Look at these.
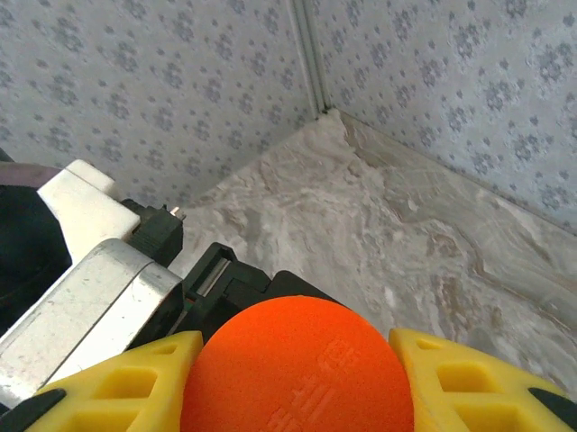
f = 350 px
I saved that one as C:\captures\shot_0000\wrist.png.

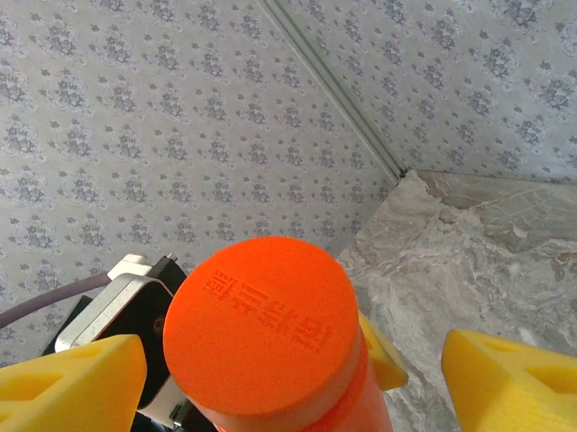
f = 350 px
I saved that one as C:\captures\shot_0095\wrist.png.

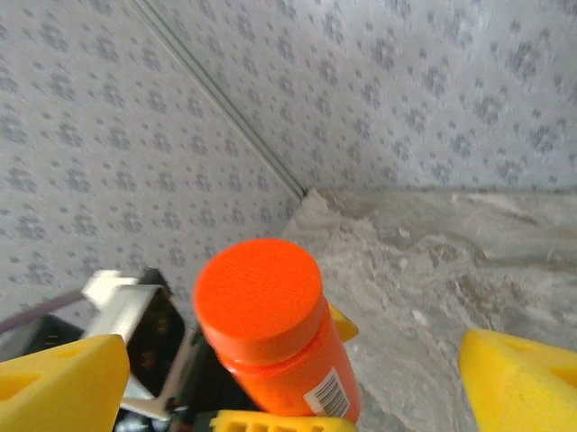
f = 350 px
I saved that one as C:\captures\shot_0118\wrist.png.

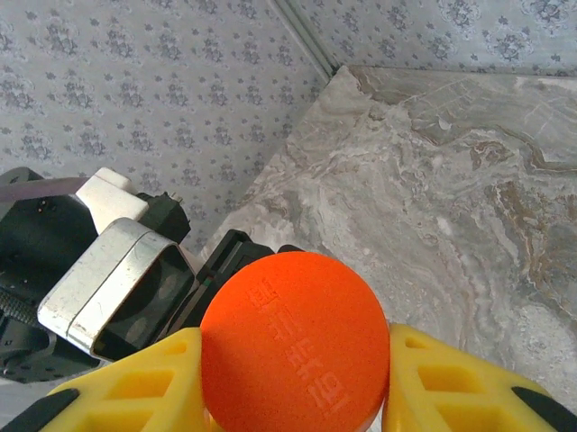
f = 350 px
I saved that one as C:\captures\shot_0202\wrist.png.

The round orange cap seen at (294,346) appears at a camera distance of 7.8 centimeters.
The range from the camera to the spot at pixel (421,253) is 46.9 centimeters.
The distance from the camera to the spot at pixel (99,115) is 64.0 centimeters.
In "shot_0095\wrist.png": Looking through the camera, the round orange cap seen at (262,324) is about 8.3 centimeters away.
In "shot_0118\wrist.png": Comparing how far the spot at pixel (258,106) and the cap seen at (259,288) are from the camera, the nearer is the cap seen at (259,288).
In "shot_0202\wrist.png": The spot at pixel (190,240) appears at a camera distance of 83.0 centimeters.
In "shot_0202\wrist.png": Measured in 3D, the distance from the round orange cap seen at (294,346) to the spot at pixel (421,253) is 42.9 centimeters.
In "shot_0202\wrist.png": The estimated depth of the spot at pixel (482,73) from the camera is 55.5 centimeters.
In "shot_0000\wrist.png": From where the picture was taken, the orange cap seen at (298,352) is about 7.6 centimeters away.
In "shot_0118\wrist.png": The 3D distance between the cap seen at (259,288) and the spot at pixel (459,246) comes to 53.6 centimeters.
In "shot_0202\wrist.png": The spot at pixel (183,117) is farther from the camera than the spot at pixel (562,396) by 40.5 centimeters.
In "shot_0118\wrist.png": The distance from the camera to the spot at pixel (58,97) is 64.6 centimeters.
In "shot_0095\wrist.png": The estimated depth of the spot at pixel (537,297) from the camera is 47.1 centimeters.
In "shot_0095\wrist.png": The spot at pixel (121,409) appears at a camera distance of 8.3 centimeters.
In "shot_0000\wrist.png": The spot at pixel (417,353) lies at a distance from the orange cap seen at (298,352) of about 2.6 centimeters.
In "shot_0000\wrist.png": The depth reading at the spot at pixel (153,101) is 66.8 centimeters.
